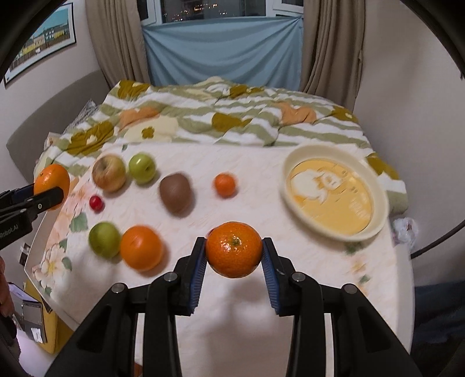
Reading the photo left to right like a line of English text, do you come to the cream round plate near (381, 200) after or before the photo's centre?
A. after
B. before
A
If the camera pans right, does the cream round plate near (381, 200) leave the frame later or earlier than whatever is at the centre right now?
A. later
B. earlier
A
